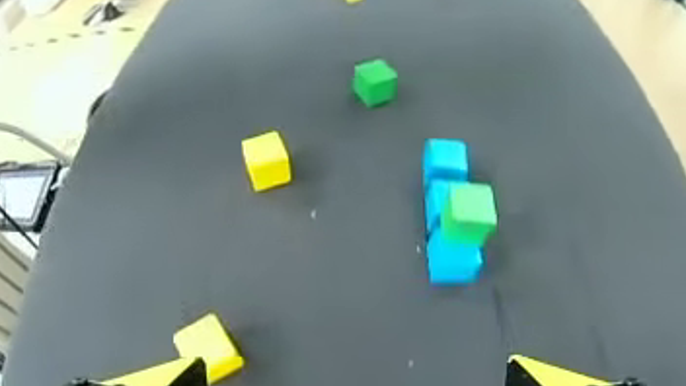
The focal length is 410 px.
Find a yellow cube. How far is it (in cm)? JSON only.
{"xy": [266, 154], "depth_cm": 30.5}
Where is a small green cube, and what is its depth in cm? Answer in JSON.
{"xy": [373, 77], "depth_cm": 36.8}
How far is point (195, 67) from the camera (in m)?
0.402
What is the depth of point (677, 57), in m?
2.178
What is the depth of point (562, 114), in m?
0.413
